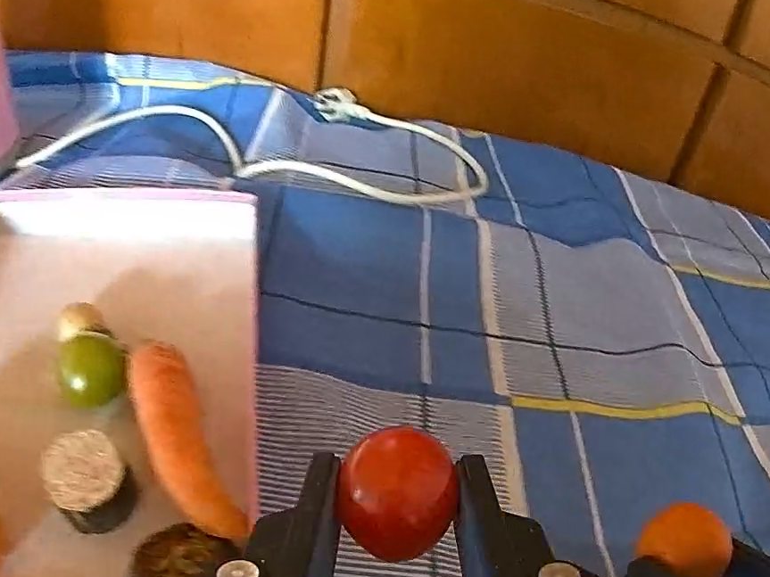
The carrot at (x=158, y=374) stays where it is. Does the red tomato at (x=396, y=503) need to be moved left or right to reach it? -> Left.
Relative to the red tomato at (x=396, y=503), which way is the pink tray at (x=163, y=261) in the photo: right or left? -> Left.
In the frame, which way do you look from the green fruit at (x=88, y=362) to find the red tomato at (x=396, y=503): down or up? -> Down.
